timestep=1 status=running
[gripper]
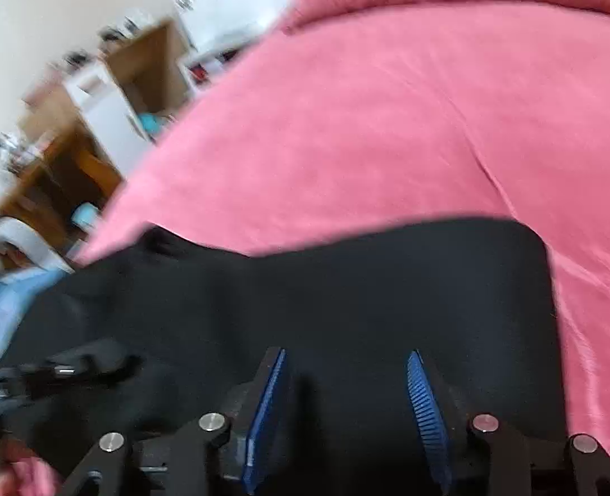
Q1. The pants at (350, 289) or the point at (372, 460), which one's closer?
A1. the point at (372, 460)

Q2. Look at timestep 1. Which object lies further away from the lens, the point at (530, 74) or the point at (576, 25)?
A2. Looks like the point at (576, 25).

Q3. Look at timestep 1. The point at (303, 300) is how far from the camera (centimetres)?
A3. 18 centimetres, roughly.

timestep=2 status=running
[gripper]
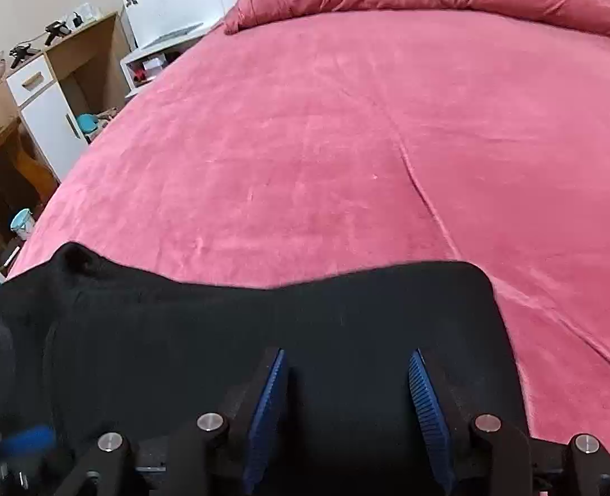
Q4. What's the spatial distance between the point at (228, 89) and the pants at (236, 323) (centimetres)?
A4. Around 47 centimetres, point to point.

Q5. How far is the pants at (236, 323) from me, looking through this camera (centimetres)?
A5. It's roughly 16 centimetres from the lens.

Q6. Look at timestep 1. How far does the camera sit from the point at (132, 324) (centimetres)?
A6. Maybe 22 centimetres.

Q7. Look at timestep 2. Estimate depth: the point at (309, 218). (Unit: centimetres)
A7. Approximately 27 centimetres.

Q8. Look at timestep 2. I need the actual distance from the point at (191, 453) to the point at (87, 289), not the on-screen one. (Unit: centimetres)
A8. My estimate is 19 centimetres.

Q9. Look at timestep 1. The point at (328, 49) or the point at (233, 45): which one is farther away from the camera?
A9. The point at (233, 45).

